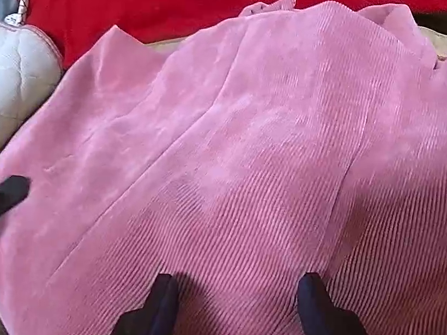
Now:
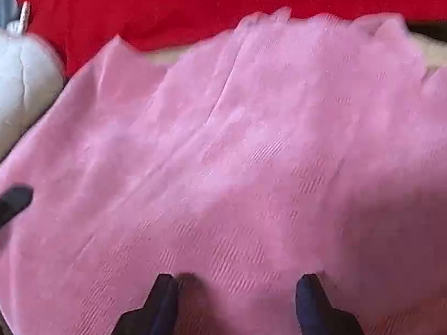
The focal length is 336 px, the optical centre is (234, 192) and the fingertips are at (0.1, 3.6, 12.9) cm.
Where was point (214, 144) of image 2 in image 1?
[218, 131]
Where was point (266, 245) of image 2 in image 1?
[271, 243]
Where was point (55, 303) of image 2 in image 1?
[51, 299]
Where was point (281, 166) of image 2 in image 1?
[289, 159]
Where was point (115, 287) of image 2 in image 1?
[114, 285]
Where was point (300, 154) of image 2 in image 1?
[310, 146]
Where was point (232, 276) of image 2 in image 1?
[233, 275]
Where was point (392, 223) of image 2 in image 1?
[400, 218]
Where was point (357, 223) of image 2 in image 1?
[364, 219]
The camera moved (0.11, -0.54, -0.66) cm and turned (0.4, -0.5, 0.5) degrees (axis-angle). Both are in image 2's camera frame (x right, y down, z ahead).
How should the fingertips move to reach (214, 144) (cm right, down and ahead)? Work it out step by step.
Same point in image 1: (218, 131)
Lens distortion: too large to triangulate
Depth ≈ 18.3 cm
Right of the camera = (x - centre x) * depth / focal length = (214 - 234) * 18.3 / 336 = -1.1 cm
Down from the camera = (y - centre y) * depth / focal length = (144 - 192) * 18.3 / 336 = -2.6 cm
Offset = (right, down, depth) - fingertips = (-1.1, -2.6, 18.3) - (0.1, 3.6, 12.9) = (-1.2, -6.2, 5.4) cm
Between the fingers? no
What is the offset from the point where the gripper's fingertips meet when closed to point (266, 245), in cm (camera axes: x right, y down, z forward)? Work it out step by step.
Same point in image 1: (271, 243)
Lens distortion: small
With the camera's turn undone = (271, 243) rotated by (-0.4, 0.5, -0.5) degrees = (274, 245)
Disparity in x = 274 - 266 = 8 px, too small to triangulate
Depth ≈ 13.8 cm
Right of the camera = (x - centre x) * depth / focal length = (266 - 234) * 13.8 / 336 = 1.3 cm
Down from the camera = (y - centre y) * depth / focal length = (245 - 192) * 13.8 / 336 = 2.2 cm
Offset = (right, down, depth) - fingertips = (1.3, 2.2, 13.8) - (0.1, 3.6, 12.9) = (1.2, -1.4, 0.9) cm
Between the fingers? maybe
